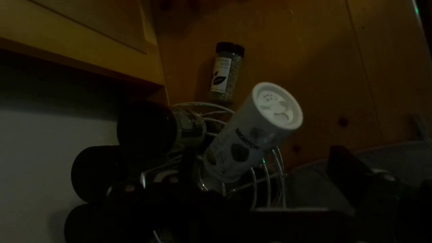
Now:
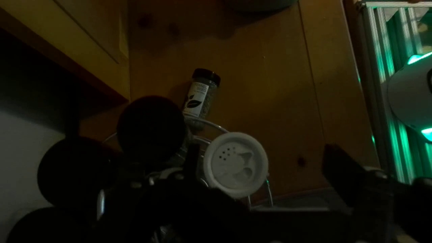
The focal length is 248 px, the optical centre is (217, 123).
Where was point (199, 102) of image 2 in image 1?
[224, 78]
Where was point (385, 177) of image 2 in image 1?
on the gripper
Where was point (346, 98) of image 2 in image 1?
[399, 39]
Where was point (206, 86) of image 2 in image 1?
[229, 60]
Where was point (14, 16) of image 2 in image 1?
[37, 48]
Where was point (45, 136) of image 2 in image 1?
[105, 128]
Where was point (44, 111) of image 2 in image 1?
[100, 108]
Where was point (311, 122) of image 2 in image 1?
[353, 76]
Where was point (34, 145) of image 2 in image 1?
[97, 137]
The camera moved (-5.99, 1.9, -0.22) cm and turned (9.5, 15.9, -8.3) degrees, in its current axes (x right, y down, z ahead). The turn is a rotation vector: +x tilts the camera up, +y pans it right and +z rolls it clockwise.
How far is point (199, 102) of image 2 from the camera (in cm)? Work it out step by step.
Match in image 1: (224, 78)
Lens distortion: small
With the camera's turn undone = (224, 78) rotated by (-9.5, -15.9, 8.3) degrees = (158, 115)
Disparity in x = 158 − 199 = -41 px
Pixels from centre = 158 − 217 = -59 px
Depth = (focal length × move right − pixels from centre × move ahead) / disparity = (248 × (-5.99) − (-59) × (-0.22)) / (-41) = (-1485.52 − 12.98) / (-41) = -1498.5 / (-41) = 36.5 cm
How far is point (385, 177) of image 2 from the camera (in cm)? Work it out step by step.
Match in image 1: it moves with the camera, so can't triangulate
Estimated depth ≈ 11.7 cm
